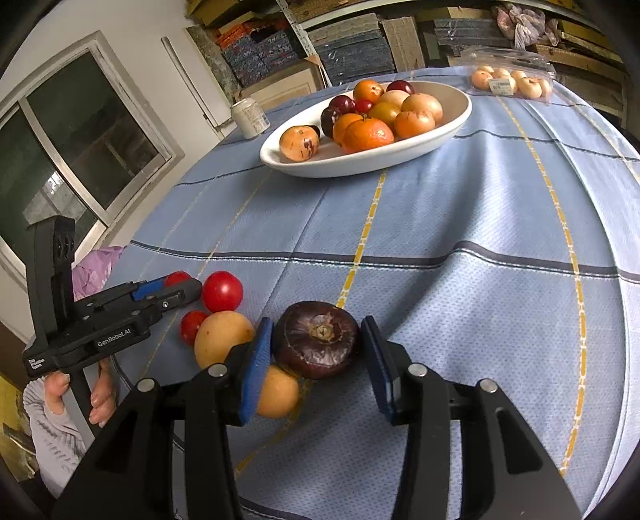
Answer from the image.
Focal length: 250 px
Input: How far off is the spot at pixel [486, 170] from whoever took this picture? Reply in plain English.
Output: 5.9 in, roughly.
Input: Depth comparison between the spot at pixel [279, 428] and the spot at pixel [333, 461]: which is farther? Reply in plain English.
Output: The spot at pixel [279, 428].
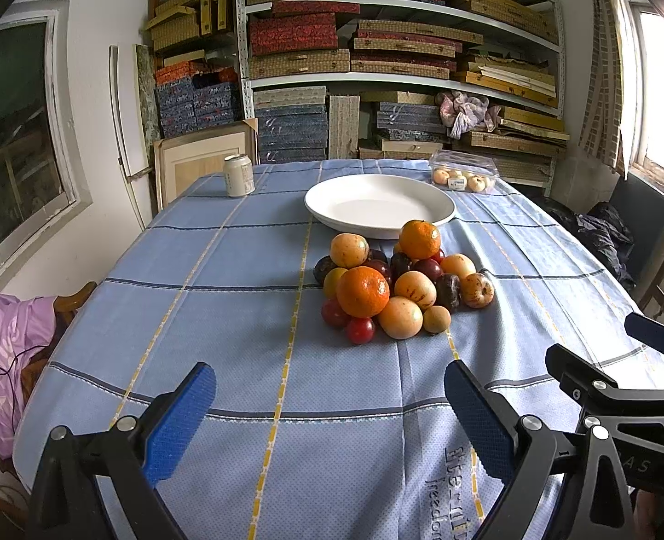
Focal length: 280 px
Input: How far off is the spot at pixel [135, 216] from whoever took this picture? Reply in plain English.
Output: 52.3 in, roughly.
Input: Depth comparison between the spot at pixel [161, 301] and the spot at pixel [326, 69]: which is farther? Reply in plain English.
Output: The spot at pixel [326, 69].
